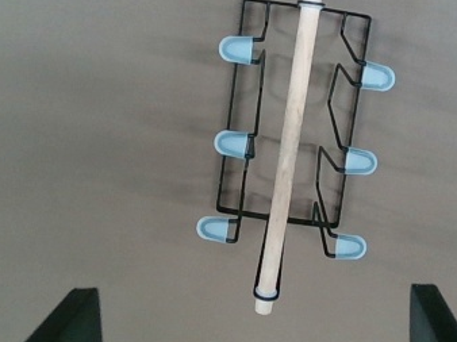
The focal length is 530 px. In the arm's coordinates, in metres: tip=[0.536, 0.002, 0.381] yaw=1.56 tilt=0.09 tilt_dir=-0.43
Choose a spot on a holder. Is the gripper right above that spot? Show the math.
Holder: at (290, 133)
Spot straight below the gripper: (288, 128)
Offset right in the image ≈ 0.001 m
Offset up in the image ≈ -0.004 m
Image right, in the arm's axes = (cos(yaw), sin(yaw)) = (cos(1.56), sin(1.56)) = (0.011, 1.000)
Image up, in the arm's axes = (-sin(yaw), cos(yaw)) = (-1.000, 0.011)
Move = offset right × image right + offset up × image up = 0.001 × (0.011, 1.000) + (-0.004) × (-1.000, 0.011) = (0.004, 0.001) m
Goal = tip + move = (0.536, 0.002) + (0.004, 0.001) = (0.540, 0.003) m
Length of the move = √(0.004² + 0.001²) = 0.004 m
Lined up (within 0.02 m)? 0.004 < 0.02, so yes
